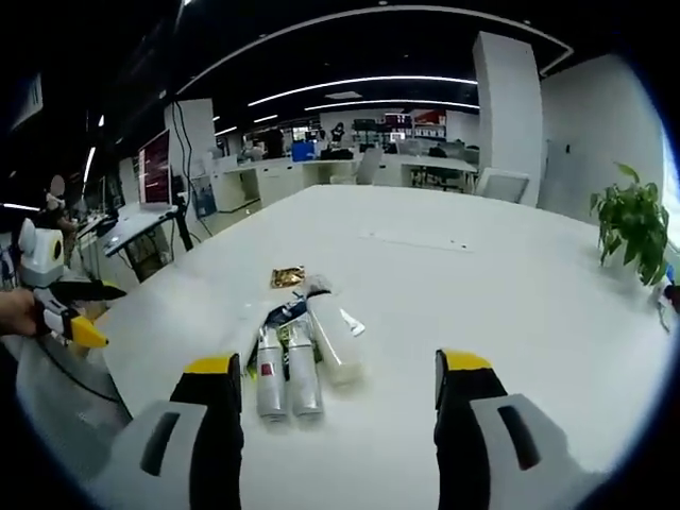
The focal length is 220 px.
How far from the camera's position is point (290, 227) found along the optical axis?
65.4 centimetres

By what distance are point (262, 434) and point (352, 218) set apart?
1.985 feet

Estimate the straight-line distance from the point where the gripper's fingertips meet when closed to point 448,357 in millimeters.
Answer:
59

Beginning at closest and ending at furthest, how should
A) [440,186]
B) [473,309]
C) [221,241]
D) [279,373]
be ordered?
[279,373]
[473,309]
[221,241]
[440,186]

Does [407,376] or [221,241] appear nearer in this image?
[407,376]

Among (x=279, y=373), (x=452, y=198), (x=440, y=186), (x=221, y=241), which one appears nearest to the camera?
(x=279, y=373)

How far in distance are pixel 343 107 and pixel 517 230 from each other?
20.408 feet

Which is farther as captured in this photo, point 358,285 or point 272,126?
point 272,126

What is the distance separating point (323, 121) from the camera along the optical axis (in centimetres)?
552.7

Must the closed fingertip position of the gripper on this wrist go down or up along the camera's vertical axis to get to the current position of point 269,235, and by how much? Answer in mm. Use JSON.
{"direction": "up", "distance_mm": 114}

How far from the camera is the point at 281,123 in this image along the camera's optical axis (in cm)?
528.9

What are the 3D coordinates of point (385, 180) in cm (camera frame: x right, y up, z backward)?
(49.4, 78.6, -219.7)

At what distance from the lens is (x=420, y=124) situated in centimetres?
520.2

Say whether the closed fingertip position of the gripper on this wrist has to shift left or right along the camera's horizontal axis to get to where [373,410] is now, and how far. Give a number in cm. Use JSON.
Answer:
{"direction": "right", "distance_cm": 2.6}

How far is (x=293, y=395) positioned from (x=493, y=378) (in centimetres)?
18.2

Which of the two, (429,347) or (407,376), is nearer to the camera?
(407,376)

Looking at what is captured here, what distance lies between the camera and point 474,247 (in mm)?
471

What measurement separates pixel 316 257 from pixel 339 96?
6041 mm

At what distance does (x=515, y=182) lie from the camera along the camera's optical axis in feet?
2.91

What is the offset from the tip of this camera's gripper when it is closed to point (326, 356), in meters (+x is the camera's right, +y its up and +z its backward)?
(-0.023, -0.051, -0.094)

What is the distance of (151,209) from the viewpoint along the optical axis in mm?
560

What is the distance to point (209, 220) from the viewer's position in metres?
3.32

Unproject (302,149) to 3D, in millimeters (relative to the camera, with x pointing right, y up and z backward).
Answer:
(-459, 1400, -2686)

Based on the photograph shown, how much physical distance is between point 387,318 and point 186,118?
529.6 cm

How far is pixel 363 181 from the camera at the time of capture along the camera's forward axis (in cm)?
206.9

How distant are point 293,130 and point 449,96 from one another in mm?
4394

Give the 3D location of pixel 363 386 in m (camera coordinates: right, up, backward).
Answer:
(0.030, -0.145, -0.219)
